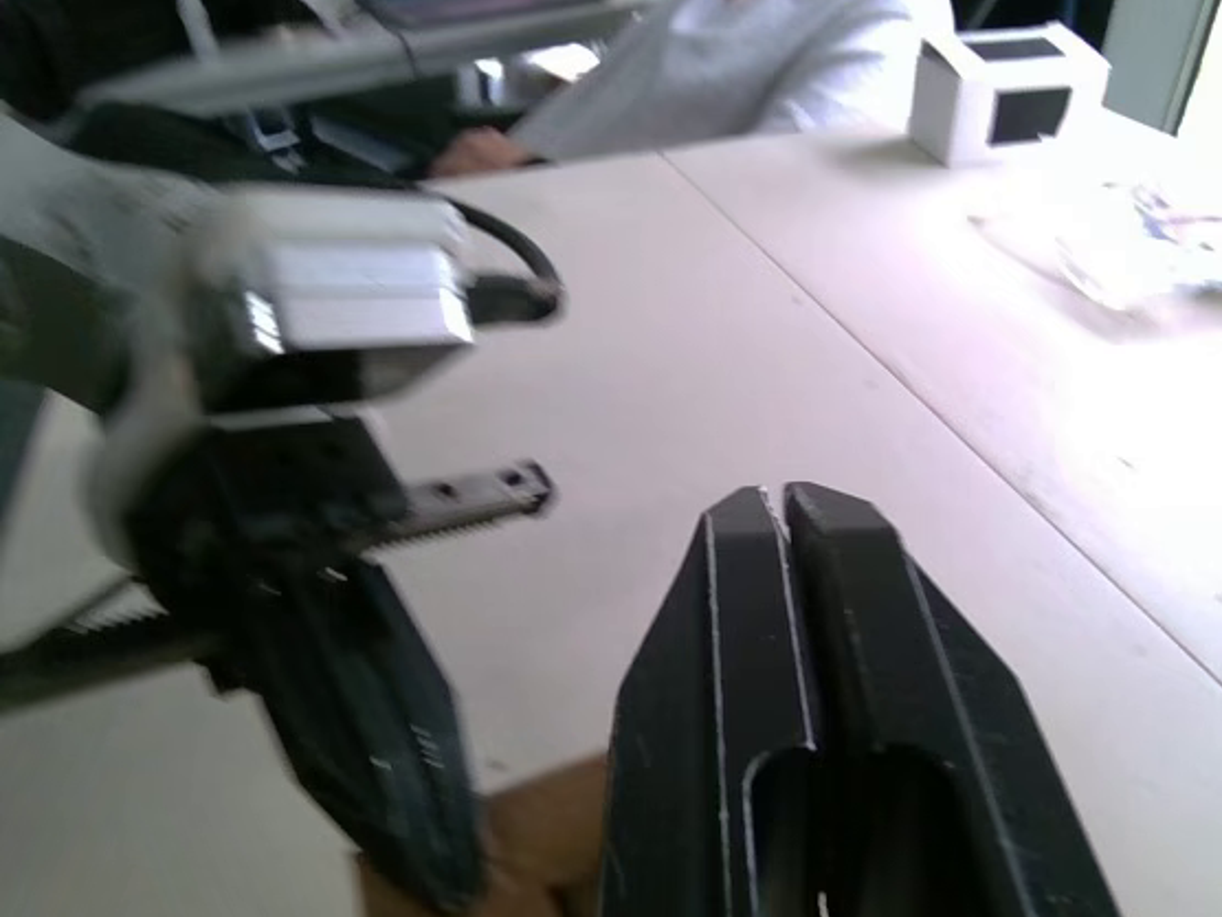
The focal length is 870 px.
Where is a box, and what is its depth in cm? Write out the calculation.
Position in the image: (1007, 91)
Opposite edges: (916, 105), (1105, 82)
Span in pixels = sqrt((1105 - 916)^2 + (105 - 82)^2) = 190 px
Real span ≈ 13.9 cm
Distance from the camera = focal length * real span / span in pixels = 870 * 13.9 / 190 = 63.6 cm
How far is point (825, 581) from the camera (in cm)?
7.3
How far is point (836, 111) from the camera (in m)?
0.77
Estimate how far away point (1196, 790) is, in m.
0.25
